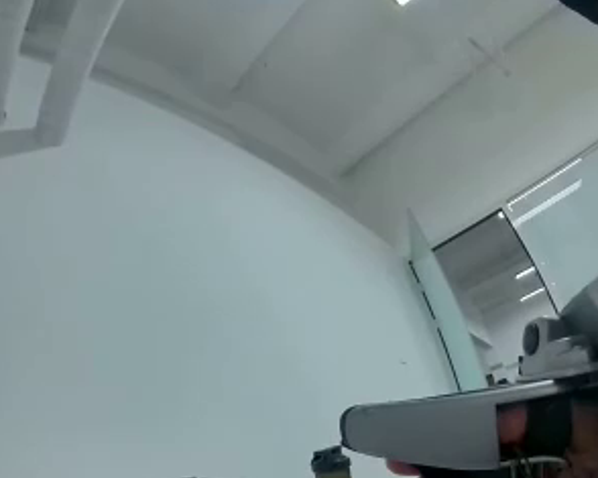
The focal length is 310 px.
Quick one: depth of point (x=395, y=247)?
2.71 metres

How far away does point (x=241, y=273) sit from the point where this was shot?
1.00 metres

Tell me the distance from the viewpoint to point (x=450, y=141).
2.62 metres

Tell me if point (x=405, y=251) is farther away than point (x=15, y=316).
Yes

How far from point (x=405, y=251) is point (x=241, y=273)?
1.98 metres

